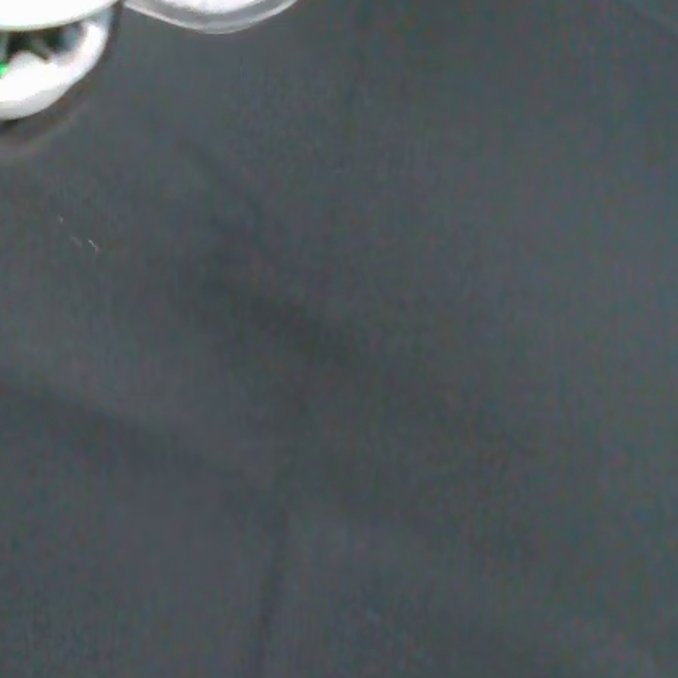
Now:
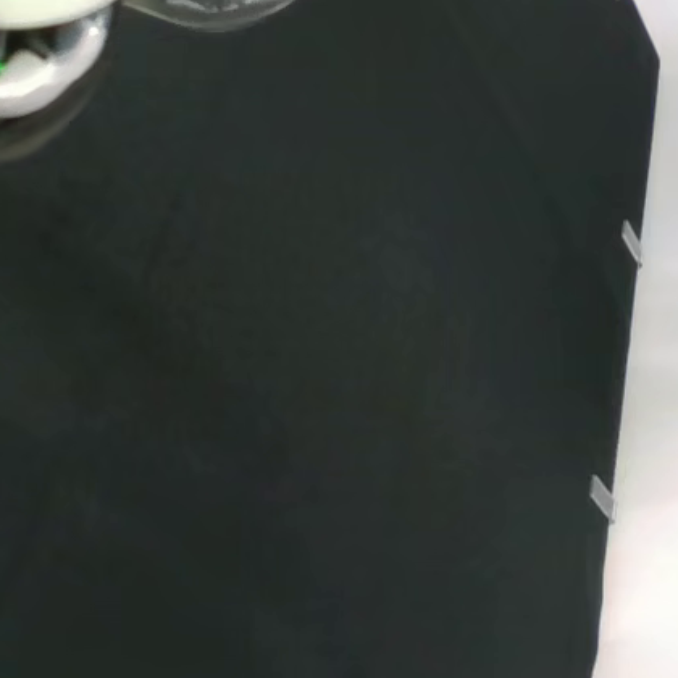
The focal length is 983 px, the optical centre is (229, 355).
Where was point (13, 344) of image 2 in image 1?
[207, 389]
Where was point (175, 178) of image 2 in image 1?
[325, 192]
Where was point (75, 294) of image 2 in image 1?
[255, 327]
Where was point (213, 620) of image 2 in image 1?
[499, 626]
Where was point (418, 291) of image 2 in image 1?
[629, 235]
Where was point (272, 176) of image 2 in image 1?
[426, 163]
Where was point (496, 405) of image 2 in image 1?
out of view
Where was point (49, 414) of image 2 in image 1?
[261, 448]
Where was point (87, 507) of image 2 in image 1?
[327, 533]
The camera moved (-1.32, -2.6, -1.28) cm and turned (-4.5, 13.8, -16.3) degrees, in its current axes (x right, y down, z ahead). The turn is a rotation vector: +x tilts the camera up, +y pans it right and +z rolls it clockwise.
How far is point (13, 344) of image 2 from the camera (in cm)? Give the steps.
In image 1: (207, 389)
Lens distortion: small
With the camera's turn undone = (207, 389) rotated by (4.5, -13.8, 16.3) degrees = (-31, 270)
Disparity in y = 270 − 344 = -74 px
Pixels from centre = 270 − 355 = -85 px
Depth = (focal length × move down − pixels from centre × move ahead) / disparity = (983 × (-2.6) − (-85) × (-1.28)) / (-74) = (-2555.8 − 108.8) / (-74) = -2664.6 / (-74) = 36.0 cm
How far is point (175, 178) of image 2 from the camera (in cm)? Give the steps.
In image 1: (325, 192)
Lens distortion: small
With the camera's turn undone = (325, 192) rotated by (4.5, -13.8, 16.3) degrees = (144, 113)
Disparity in y = 113 − 178 = -65 px
Pixels from centre = 113 − 355 = -242 px
Depth = (focal length × move down − pixels from centre × move ahead) / disparity = (983 × (-2.6) − (-242) × (-1.28)) / (-65) = (-2555.8 − 309.76) / (-65) = -2865.56 / (-65) = 44.1 cm
